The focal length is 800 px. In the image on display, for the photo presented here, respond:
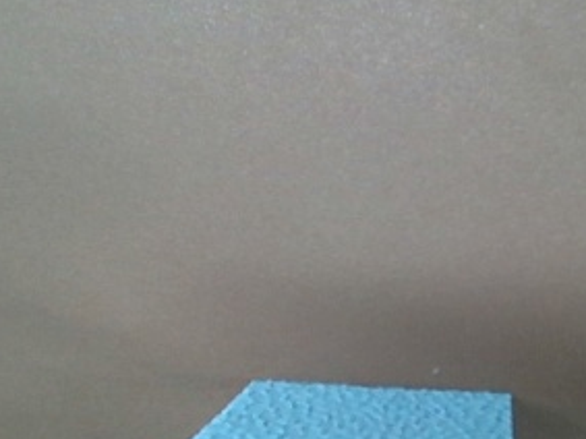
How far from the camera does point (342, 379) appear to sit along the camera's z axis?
17.3 cm

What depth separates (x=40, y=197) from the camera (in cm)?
18.6

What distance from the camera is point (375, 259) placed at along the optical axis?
170 millimetres

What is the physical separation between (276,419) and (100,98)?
3.19 inches

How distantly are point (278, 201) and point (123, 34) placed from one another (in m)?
0.05

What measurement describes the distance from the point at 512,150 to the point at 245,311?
0.07m

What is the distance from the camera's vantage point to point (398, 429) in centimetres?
14.8

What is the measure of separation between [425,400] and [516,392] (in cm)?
1.9

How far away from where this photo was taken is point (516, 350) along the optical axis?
16.5cm

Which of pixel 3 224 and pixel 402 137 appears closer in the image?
pixel 402 137

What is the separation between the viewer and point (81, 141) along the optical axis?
0.18 meters

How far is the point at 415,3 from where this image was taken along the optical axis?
0.16 m

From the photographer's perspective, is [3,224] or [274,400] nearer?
[274,400]

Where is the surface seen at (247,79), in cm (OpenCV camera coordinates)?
(-1.0, -3.0, 17.4)

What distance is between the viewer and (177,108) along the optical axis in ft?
0.58

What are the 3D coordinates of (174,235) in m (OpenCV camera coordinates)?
(-0.026, 0.003, 0.180)

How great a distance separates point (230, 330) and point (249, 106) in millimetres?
49

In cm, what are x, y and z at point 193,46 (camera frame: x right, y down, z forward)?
(-2.1, -3.7, 17.6)

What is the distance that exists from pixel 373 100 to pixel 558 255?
0.164ft

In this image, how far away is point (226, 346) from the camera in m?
0.18
